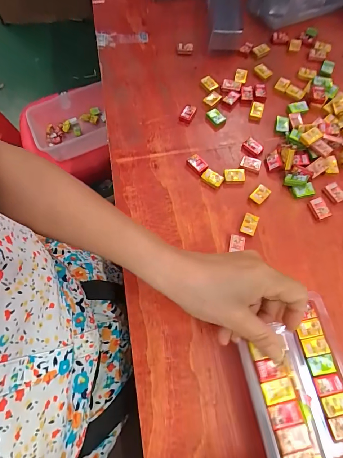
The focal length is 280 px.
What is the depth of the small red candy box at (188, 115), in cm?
39.3
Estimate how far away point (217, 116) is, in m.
0.39
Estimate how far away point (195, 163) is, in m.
0.36
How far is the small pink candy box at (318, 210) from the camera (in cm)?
33.8
